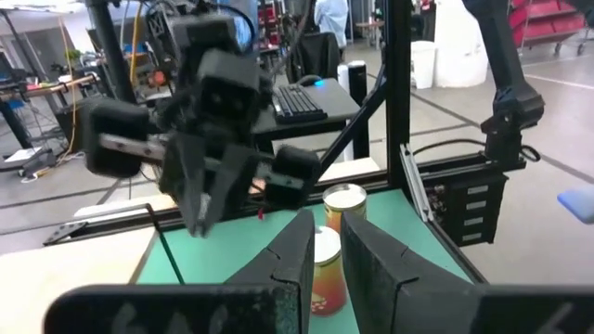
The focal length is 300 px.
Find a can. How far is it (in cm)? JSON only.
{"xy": [329, 289], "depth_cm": 37.9}
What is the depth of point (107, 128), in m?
0.225
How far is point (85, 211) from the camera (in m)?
0.733
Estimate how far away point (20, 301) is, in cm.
29.2
